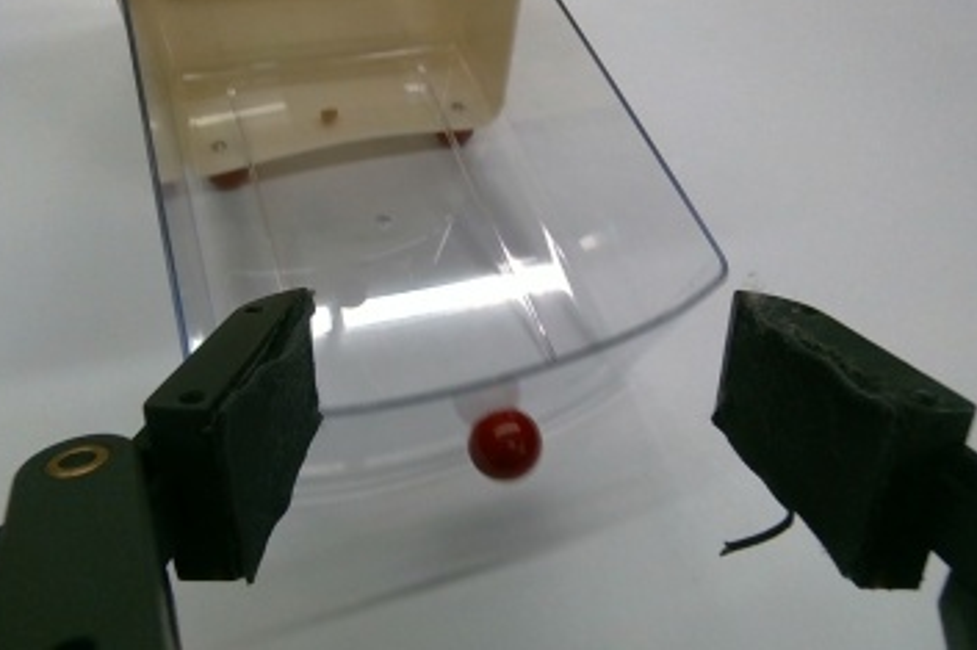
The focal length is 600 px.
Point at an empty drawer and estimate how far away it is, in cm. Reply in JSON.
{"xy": [427, 247], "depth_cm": 22.2}
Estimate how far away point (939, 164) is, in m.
0.284
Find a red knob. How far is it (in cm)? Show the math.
Location: (505, 443)
Opposite edges: (469, 443), (541, 443)
Size in the image = 541 − 469 = 72 px
Actual size ≈ 1.7 cm
Depth = focal length × actual size ÷ size in the image = 600 × 1.7 ÷ 72 = 14.2 cm
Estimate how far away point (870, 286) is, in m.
0.231
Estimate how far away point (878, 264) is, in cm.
23.9
